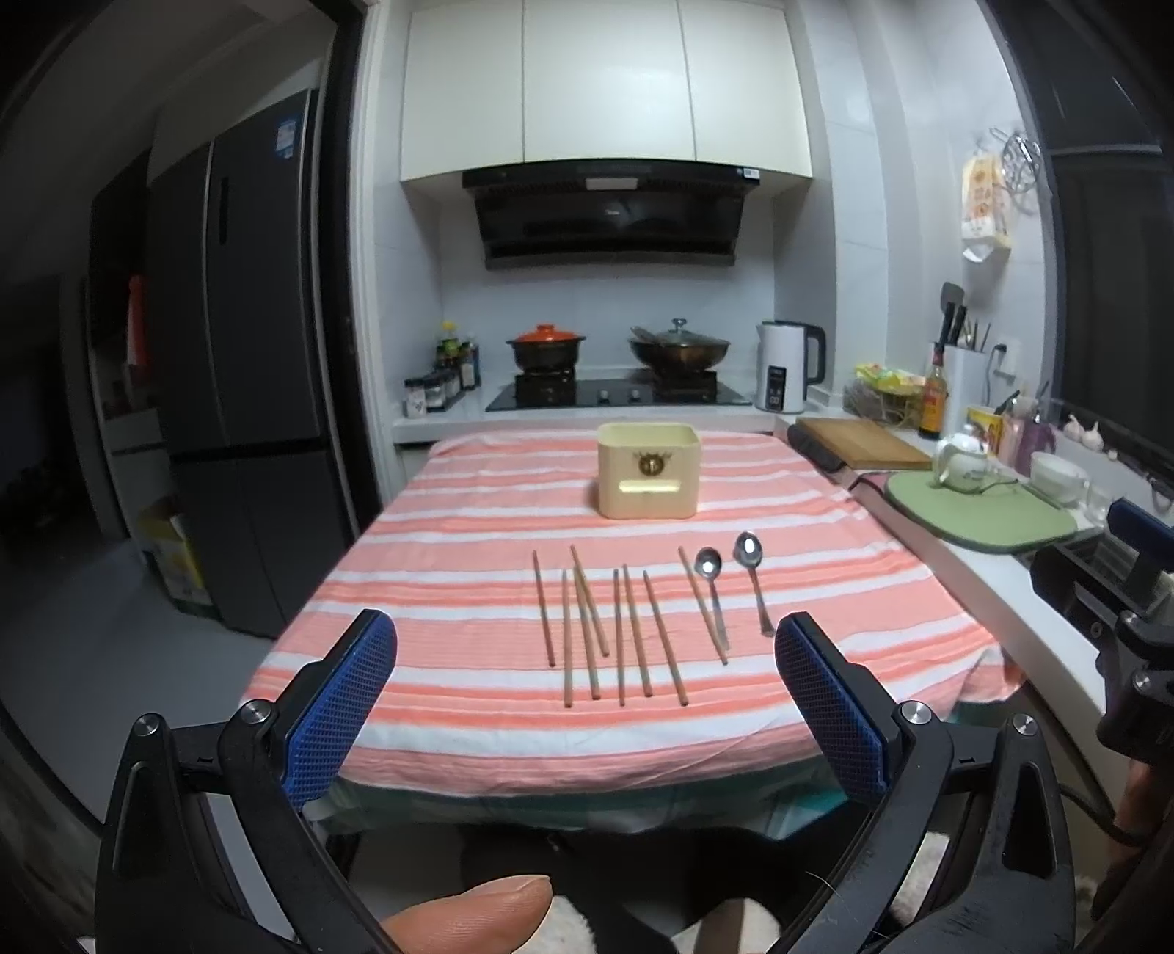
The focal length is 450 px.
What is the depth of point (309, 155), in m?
0.802
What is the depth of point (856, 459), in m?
0.731
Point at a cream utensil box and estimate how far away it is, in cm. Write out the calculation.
Pixel: (650, 465)
Endpoints: (598, 471), (699, 470)
Span in pixels = sqrt((699 - 598)^2 + (471 - 470)^2) = 101 px
True span: about 15.8 cm
Distance = focal length * true span / span in pixels = 450 * 15.8 / 101 = 70.4 cm
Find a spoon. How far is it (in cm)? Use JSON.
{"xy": [748, 551], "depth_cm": 59.0}
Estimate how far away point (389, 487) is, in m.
1.162
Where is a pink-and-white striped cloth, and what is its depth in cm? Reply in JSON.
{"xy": [470, 717], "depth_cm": 36.4}
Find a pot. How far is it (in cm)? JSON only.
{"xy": [679, 352], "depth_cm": 124.9}
